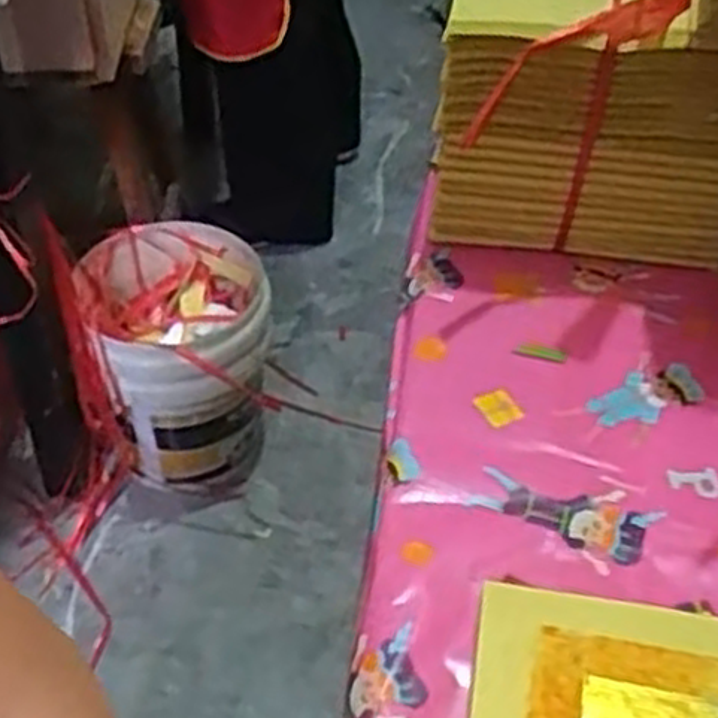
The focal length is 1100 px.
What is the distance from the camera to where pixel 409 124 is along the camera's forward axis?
6.540 ft

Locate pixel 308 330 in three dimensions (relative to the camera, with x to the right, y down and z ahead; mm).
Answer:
(-77, -42, 1641)

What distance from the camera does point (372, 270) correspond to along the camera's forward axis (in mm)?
1748

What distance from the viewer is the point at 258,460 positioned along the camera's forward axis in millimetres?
1498

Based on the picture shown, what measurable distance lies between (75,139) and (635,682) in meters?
1.611

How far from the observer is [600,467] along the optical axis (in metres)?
0.509

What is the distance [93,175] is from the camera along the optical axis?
185.1cm

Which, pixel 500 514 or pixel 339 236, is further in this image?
pixel 339 236

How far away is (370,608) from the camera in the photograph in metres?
0.450

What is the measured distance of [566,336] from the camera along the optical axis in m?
0.570

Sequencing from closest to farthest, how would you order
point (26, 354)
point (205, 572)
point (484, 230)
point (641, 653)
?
point (641, 653)
point (484, 230)
point (26, 354)
point (205, 572)

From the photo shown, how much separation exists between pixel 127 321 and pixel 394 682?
1.038 m

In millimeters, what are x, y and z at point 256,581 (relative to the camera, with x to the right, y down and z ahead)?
(-128, 276, 1354)

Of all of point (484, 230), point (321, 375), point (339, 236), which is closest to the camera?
point (484, 230)

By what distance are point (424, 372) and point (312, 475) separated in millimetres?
958

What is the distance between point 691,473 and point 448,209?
19.3 centimetres

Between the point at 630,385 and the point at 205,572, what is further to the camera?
the point at 205,572

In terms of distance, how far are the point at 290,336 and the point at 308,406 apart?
0.126 m

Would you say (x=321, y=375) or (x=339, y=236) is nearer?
(x=321, y=375)

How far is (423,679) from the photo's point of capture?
0.429m

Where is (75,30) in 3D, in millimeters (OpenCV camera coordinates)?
(-328, -380, 1244)

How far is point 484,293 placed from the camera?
1.945ft

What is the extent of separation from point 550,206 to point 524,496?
178 mm
